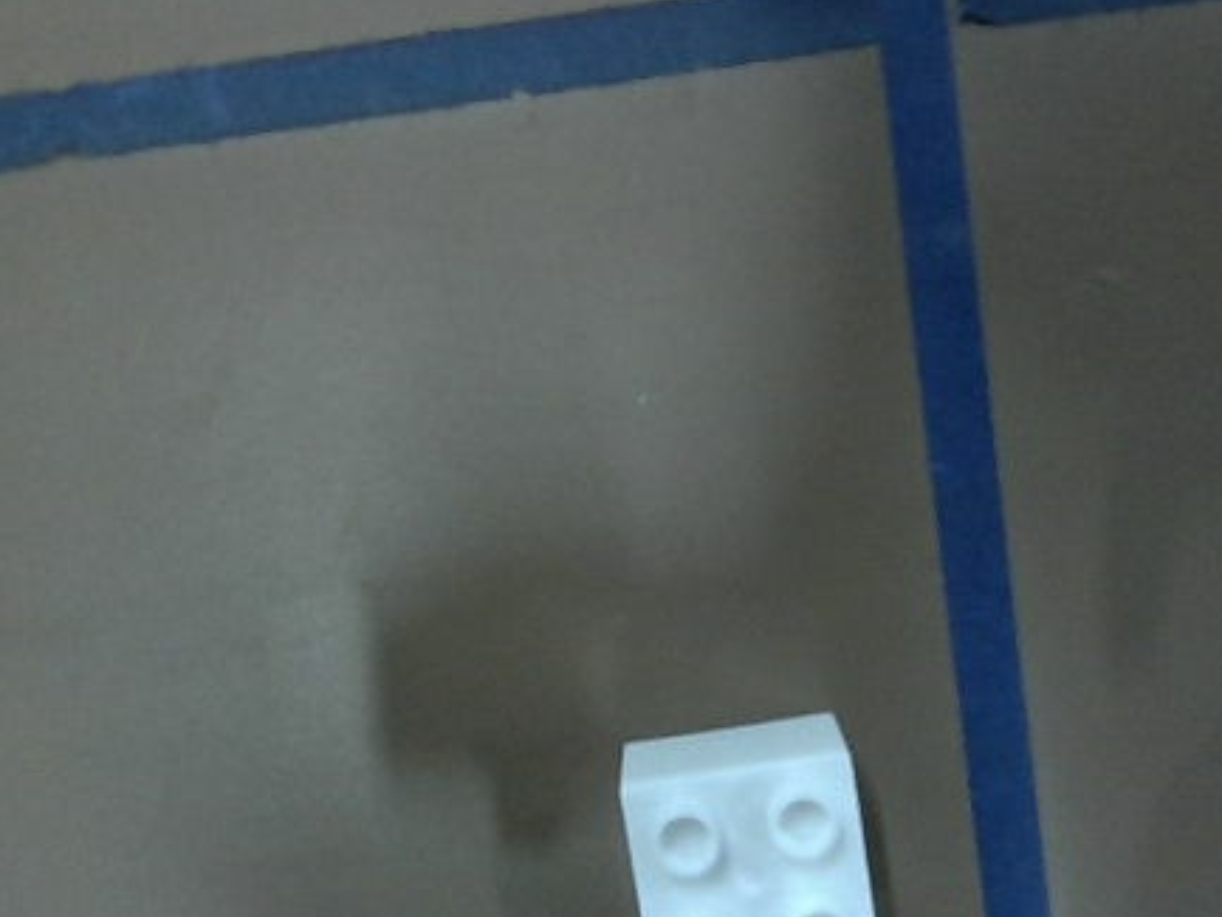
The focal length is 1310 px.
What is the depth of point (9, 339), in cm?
17.7
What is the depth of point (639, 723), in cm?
18.6
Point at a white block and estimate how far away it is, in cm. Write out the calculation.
Pixel: (743, 816)
Edges: (635, 876), (864, 842)
Size in the image = sqrt((864 - 635)^2 + (876 - 842)^2) = 232 px
Physical size: about 3.1 cm
Depth = focal length * physical size / size in the image = 1310 * 3.1 / 232 = 17.5 cm
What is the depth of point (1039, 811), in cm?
18.8
